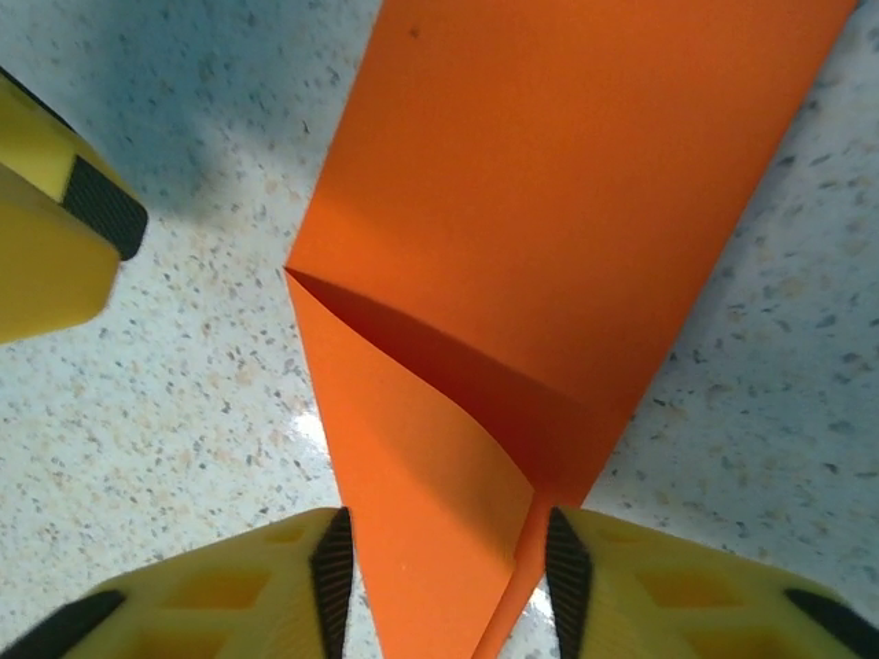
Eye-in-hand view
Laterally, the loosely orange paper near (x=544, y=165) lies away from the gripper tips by 2.2 centimeters right.
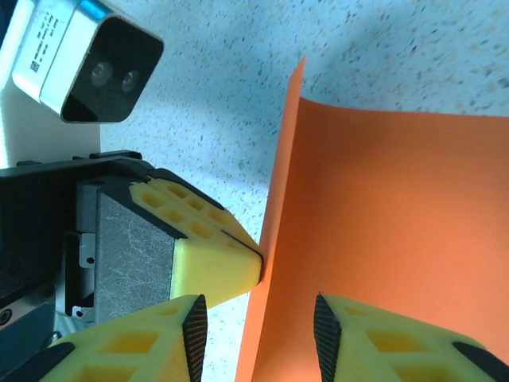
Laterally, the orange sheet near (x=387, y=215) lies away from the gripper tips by 6.7 centimeters right.
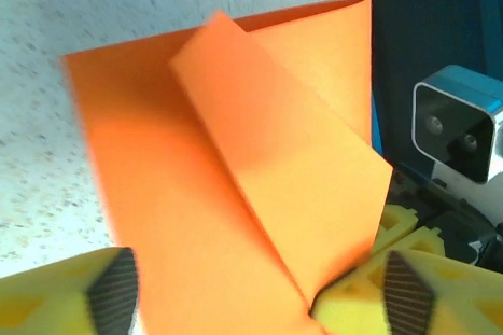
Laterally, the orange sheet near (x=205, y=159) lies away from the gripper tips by 1.6 centimeters left.
